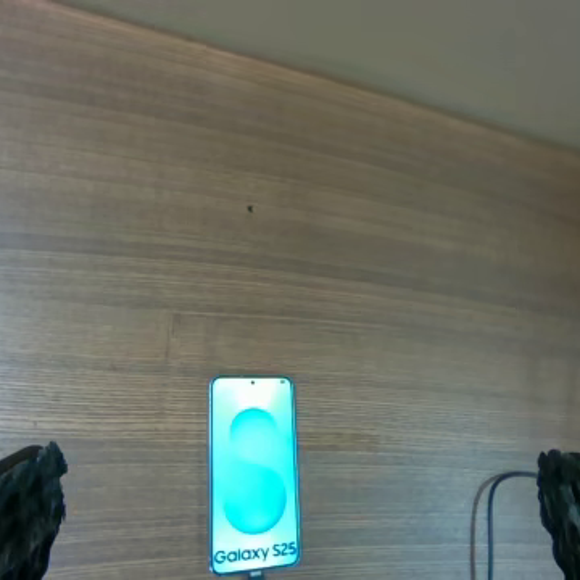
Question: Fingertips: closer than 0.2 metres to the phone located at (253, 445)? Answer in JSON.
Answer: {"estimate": false}

